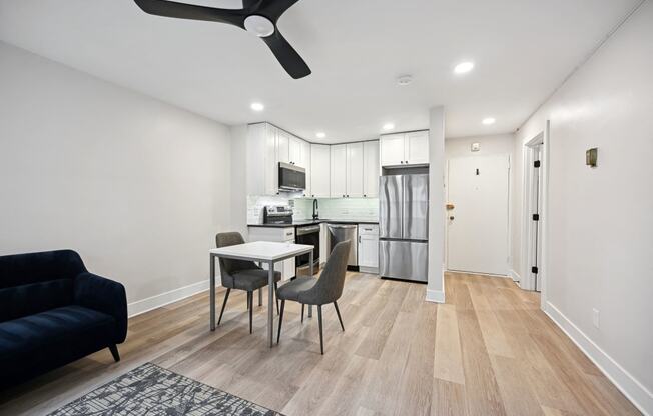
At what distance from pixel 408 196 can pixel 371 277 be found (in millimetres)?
1523

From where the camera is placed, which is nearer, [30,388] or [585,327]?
[30,388]

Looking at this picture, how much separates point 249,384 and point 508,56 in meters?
3.21

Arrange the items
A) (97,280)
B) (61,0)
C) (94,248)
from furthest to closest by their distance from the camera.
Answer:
1. (94,248)
2. (97,280)
3. (61,0)

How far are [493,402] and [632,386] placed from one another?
34.6 inches

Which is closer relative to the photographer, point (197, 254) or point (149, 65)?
point (149, 65)

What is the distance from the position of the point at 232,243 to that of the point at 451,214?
380 cm

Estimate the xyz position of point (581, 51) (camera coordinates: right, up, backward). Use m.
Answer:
(2.06, 1.26, -2.17)

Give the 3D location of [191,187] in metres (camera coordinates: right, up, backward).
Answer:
(-1.82, 0.28, -3.64)

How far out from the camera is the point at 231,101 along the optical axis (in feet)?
10.6

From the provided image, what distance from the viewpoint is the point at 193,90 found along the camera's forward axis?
9.63ft

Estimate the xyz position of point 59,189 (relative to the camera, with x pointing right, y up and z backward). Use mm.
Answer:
(-2375, 165, -2393)

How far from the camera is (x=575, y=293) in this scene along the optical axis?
2410 millimetres

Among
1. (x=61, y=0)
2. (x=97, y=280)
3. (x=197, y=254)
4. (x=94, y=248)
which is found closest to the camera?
(x=61, y=0)

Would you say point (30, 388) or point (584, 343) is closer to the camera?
point (30, 388)

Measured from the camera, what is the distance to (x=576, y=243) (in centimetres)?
239

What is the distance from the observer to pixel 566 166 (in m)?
2.58

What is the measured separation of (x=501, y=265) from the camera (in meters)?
4.59

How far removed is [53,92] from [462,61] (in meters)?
3.57

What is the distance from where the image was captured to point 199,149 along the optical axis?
3.75 metres

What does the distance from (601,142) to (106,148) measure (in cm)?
438

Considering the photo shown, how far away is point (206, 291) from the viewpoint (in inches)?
150

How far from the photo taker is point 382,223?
14.7 ft
